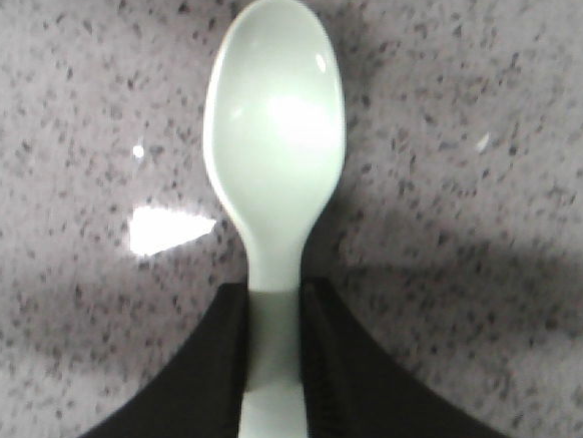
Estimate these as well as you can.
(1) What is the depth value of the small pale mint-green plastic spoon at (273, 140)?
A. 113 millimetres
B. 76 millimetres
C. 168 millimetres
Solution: A. 113 millimetres
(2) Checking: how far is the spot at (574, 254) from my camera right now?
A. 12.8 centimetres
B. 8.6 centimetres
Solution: A. 12.8 centimetres
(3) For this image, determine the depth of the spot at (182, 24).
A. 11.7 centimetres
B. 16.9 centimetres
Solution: A. 11.7 centimetres
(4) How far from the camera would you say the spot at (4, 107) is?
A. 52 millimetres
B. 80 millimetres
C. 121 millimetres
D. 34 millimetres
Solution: C. 121 millimetres
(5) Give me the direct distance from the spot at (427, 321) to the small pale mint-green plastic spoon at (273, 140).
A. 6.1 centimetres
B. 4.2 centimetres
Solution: A. 6.1 centimetres
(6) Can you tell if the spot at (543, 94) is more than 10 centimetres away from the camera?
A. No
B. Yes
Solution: B. Yes
